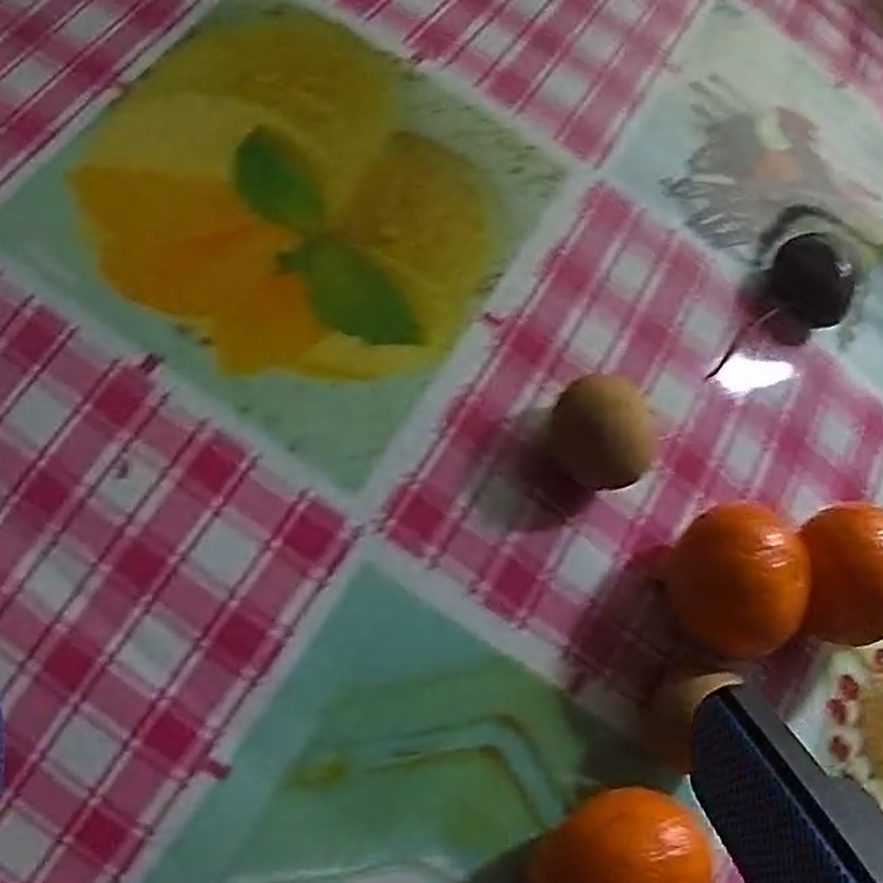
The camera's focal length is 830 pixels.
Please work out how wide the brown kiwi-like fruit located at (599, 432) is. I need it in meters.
About 0.027 meters.

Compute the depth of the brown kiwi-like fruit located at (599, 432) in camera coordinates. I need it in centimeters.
The brown kiwi-like fruit located at (599, 432) sits about 17.3 centimeters away.

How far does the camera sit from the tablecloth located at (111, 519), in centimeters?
Roughly 17.1 centimeters from the viewpoint.

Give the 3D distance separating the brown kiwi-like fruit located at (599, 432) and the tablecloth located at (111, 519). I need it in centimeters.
Around 10.6 centimeters.

